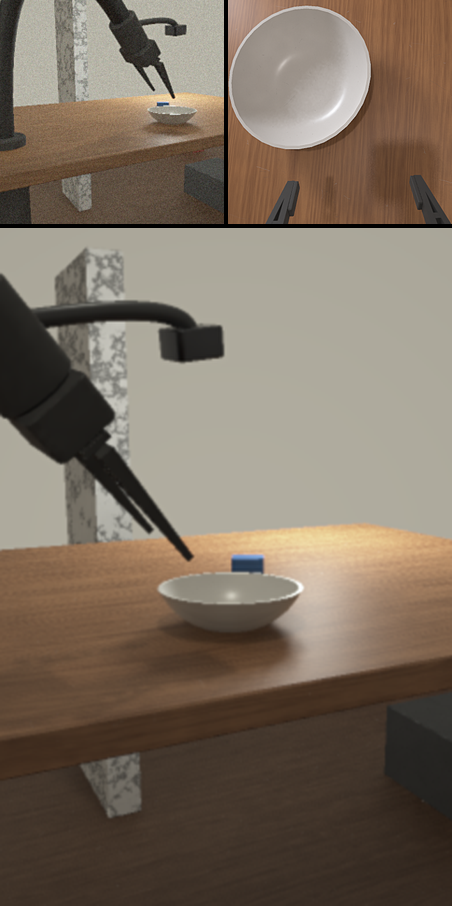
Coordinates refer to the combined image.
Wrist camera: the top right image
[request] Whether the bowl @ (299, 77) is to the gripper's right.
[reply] Nope
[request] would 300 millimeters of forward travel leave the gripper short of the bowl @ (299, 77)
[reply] Nope
